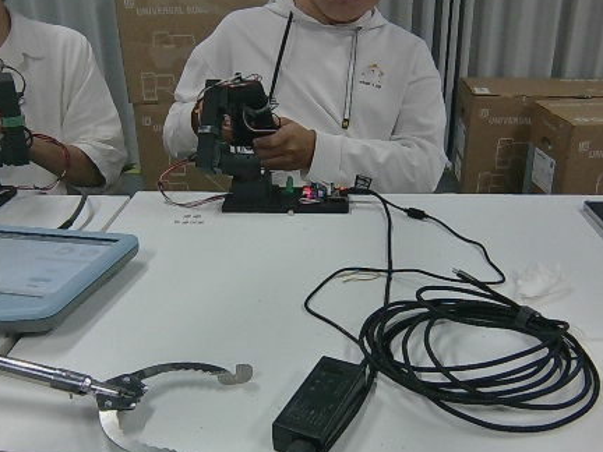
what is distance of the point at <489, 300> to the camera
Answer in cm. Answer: 76
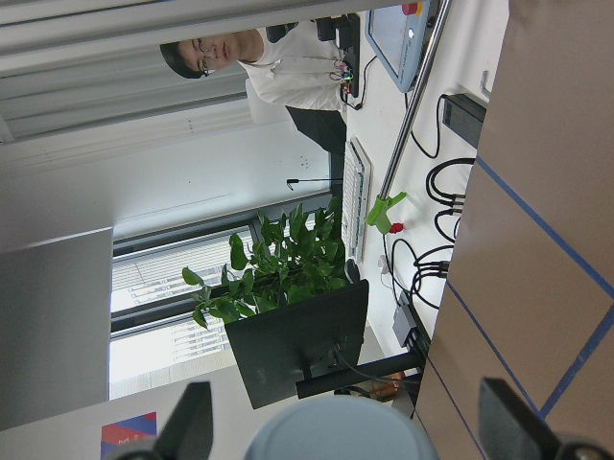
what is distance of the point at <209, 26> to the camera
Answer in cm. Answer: 34
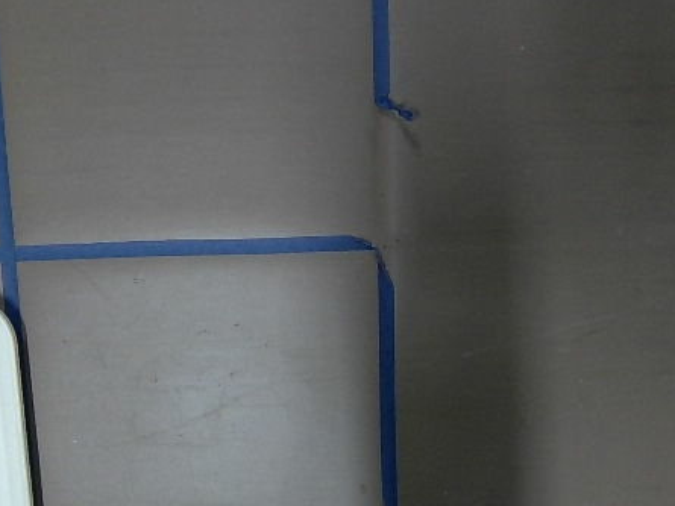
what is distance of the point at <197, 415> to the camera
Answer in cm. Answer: 46
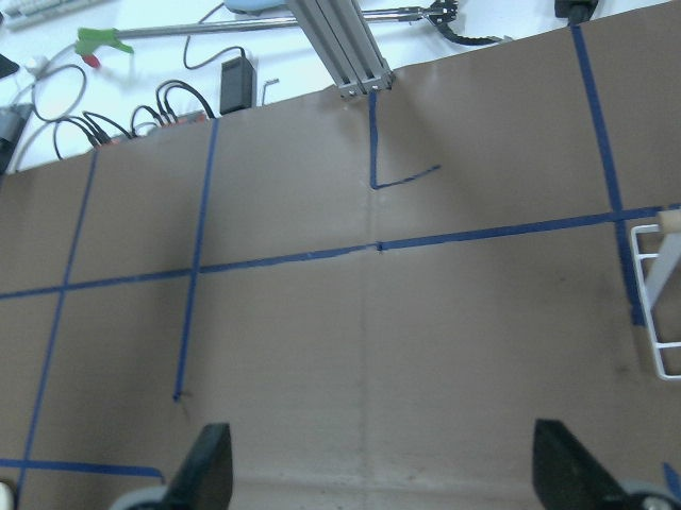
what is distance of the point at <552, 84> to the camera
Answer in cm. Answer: 53
